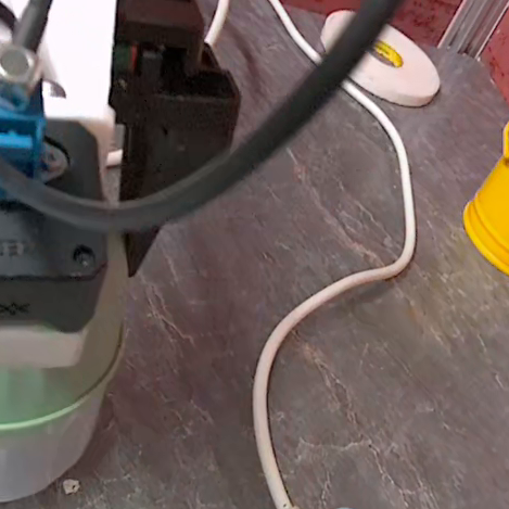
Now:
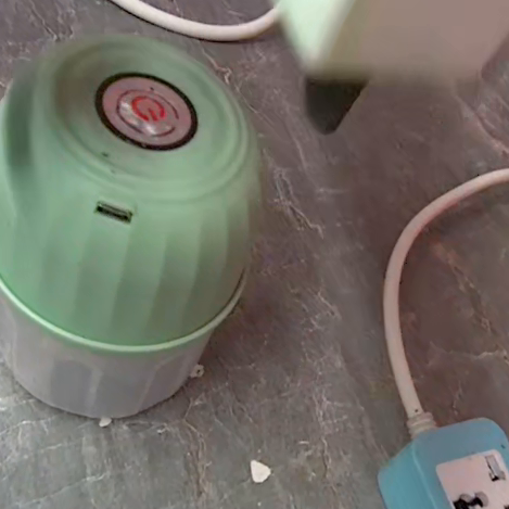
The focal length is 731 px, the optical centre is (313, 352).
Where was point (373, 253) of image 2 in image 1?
[243, 358]
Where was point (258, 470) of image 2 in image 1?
out of view
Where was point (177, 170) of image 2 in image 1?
moved
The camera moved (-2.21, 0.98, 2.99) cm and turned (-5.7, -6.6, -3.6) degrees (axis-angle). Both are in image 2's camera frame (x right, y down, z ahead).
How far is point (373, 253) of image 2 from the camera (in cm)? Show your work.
In image 1: (243, 358)
Lens distortion: small, but non-square pixels can throw off triangulation
Estimated depth ~ 38.0 cm
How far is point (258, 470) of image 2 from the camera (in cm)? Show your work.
In image 1: out of view, so can't triangulate
Estimated depth ~ 29.6 cm
